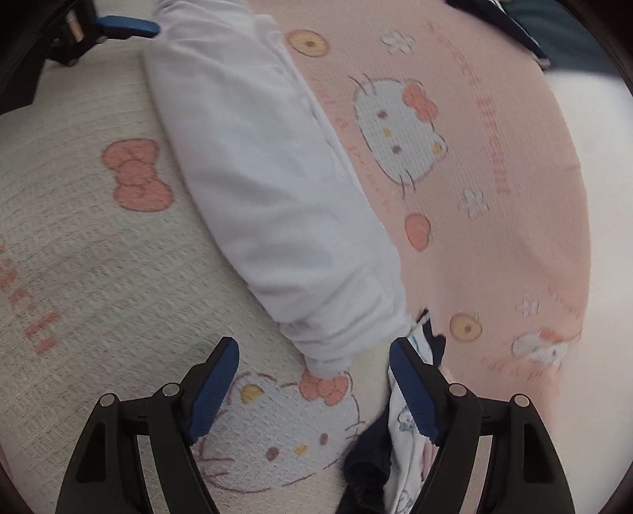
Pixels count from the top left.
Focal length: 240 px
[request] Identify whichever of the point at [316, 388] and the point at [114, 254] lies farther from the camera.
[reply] The point at [316, 388]
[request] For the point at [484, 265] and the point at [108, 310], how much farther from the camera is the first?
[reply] 11.9 inches
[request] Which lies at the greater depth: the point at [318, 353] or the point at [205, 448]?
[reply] The point at [318, 353]
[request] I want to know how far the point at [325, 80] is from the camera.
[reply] 10.9 inches
